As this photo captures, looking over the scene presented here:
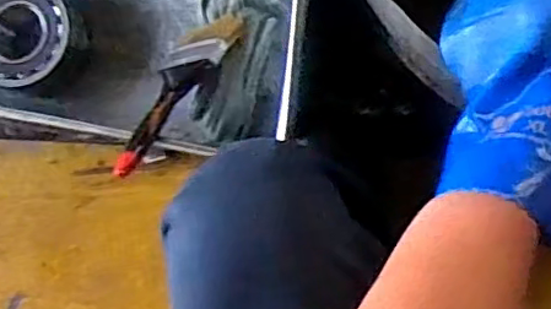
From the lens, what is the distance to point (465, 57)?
1.376 feet

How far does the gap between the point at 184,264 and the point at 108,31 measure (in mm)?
473

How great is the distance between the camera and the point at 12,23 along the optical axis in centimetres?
72.5

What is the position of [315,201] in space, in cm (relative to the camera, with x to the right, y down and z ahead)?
(2.1, 2.5, 36.8)

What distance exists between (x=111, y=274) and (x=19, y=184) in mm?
162

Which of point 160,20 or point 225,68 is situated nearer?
point 225,68

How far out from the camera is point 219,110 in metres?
0.678

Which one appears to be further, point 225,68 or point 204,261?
point 225,68

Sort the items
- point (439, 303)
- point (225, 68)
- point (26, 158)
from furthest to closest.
point (26, 158), point (225, 68), point (439, 303)

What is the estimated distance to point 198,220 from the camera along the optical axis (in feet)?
1.209

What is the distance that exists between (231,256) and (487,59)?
18.9 cm

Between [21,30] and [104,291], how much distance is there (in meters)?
0.330

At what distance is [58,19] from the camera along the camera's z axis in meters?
0.707

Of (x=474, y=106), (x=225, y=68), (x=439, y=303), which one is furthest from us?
(x=225, y=68)

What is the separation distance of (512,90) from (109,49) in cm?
51.6

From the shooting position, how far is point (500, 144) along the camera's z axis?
363mm

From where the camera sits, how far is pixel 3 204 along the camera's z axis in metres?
0.892

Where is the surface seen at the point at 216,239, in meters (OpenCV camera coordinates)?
(-0.030, 0.043, 0.359)

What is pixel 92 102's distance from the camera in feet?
2.619

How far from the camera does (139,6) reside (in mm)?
738

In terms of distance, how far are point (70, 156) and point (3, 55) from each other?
0.180m

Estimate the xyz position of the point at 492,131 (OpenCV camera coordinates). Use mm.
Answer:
(119, -13, 378)
